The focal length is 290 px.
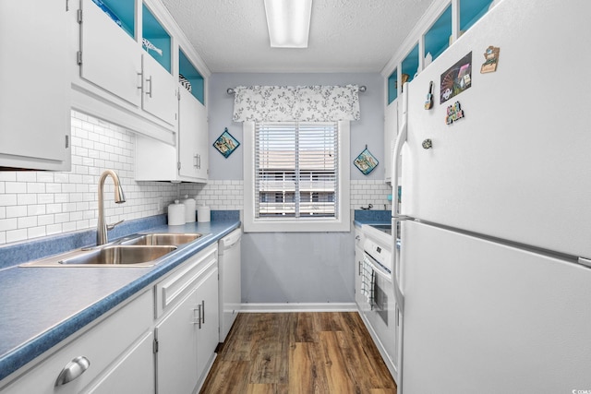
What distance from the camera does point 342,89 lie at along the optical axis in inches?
120

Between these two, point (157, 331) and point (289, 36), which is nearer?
point (157, 331)

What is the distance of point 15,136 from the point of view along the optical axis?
84cm

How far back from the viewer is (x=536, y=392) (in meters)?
0.60

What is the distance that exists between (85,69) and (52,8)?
28 cm

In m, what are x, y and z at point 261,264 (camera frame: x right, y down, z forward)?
(-0.36, 0.72, 3.12)

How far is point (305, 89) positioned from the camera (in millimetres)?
3049

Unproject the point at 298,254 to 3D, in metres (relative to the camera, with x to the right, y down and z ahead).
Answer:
(0.03, 0.61, 3.14)

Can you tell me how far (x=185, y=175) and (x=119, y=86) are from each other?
1.05 metres

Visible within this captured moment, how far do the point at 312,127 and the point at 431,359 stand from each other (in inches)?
100

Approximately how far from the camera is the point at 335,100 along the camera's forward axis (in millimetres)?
3055

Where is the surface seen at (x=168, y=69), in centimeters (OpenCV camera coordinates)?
(-96, -97, 223)

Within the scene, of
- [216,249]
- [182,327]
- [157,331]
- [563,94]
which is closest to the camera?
[563,94]

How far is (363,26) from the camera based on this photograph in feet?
7.55

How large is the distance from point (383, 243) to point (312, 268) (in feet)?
4.08

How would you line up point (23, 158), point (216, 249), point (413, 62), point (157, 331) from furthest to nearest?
point (413, 62) > point (216, 249) > point (157, 331) > point (23, 158)

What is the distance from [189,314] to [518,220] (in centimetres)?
154

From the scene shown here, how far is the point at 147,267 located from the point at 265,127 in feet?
7.32

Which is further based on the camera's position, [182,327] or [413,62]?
[413,62]

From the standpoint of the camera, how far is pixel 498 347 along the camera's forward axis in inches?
28.1

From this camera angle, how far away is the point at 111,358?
35.3 inches

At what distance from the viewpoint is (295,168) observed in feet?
10.5
